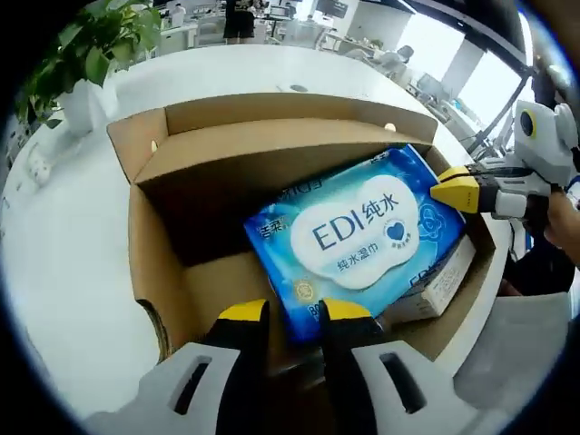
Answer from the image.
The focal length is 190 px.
Along the camera's viewing axis, the glossy blue plastic wipes pack located at (358,235) is 13.2 centimeters out.
The estimated depth of the point at (253,193) from the camera is 13.2 centimeters.
The small white carton located at (444,285) has a depth from the camera of 11.1 centimeters.
The estimated depth of the shoe box located at (181,217) from the camera is 11.6 centimeters.
Relative to the camera, the point at (269,175) sits at a depth of 12.4 centimeters.
The straight-line distance between the glossy blue plastic wipes pack located at (358,235) and the point at (437,321) is 9.8 centimeters.
distance from the small white carton located at (444,285) to the point at (243,299) is roughly 16.6 centimeters
